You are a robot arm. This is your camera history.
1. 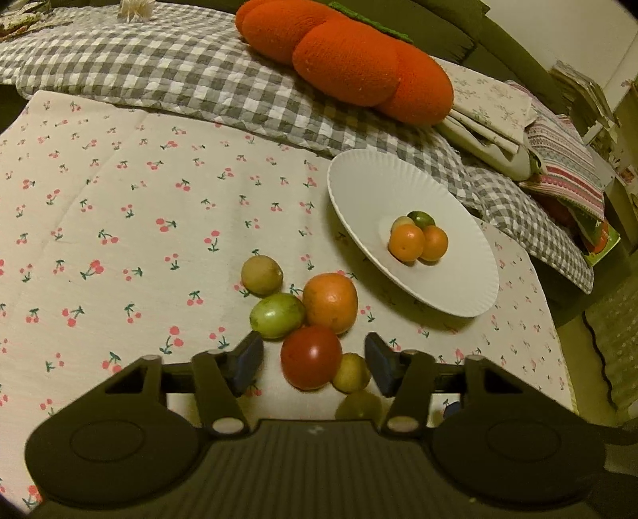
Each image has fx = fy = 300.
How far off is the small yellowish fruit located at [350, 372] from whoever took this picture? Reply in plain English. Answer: It's about 0.175m away.
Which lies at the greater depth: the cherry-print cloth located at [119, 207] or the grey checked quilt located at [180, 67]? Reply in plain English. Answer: The grey checked quilt is deeper.
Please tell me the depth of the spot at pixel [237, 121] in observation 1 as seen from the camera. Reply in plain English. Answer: Somewhere near 0.293m.
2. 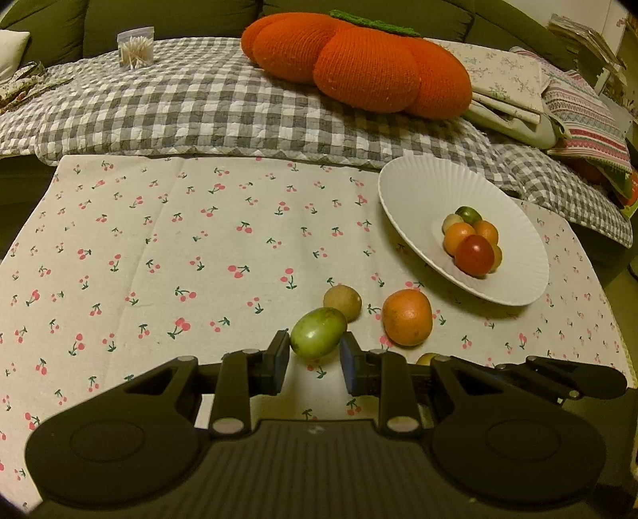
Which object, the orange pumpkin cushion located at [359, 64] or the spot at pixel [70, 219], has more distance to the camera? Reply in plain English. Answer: The farther one is the orange pumpkin cushion located at [359, 64].
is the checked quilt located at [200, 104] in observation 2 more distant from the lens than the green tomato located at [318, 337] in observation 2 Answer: yes
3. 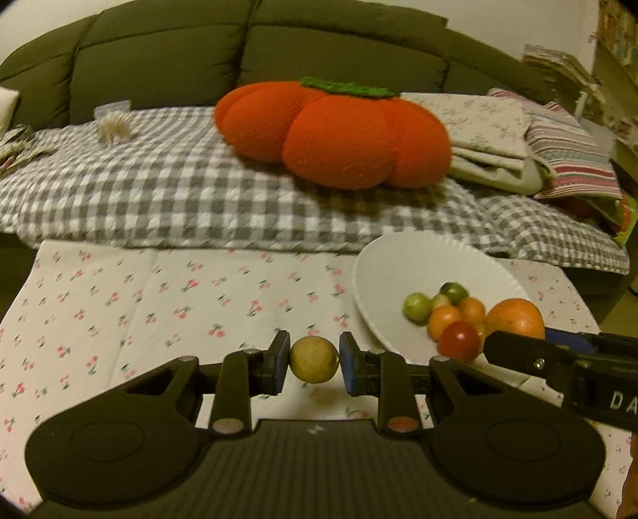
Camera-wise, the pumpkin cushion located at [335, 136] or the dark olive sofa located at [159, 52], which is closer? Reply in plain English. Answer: Going with the pumpkin cushion.
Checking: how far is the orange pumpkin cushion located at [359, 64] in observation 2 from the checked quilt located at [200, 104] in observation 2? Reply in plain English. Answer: Approximately 0.191m.
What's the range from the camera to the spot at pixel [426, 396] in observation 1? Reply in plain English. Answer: It's roughly 0.071m from the lens.
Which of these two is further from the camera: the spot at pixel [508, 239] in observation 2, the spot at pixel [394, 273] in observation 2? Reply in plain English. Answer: It would be the spot at pixel [508, 239] in observation 2.
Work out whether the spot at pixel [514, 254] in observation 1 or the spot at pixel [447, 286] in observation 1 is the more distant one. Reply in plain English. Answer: The spot at pixel [514, 254] in observation 1 is farther.
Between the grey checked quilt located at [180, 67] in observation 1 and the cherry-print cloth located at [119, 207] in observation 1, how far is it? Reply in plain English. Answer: Approximately 0.197m.
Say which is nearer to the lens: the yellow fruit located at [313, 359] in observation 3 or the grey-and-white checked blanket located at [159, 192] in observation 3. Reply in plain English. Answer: I'd say the yellow fruit.
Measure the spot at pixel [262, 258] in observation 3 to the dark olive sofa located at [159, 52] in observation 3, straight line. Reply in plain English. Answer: I'd say 0.739m.
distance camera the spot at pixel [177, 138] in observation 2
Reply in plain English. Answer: 0.294m from the camera.
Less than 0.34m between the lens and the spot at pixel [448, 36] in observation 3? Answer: no
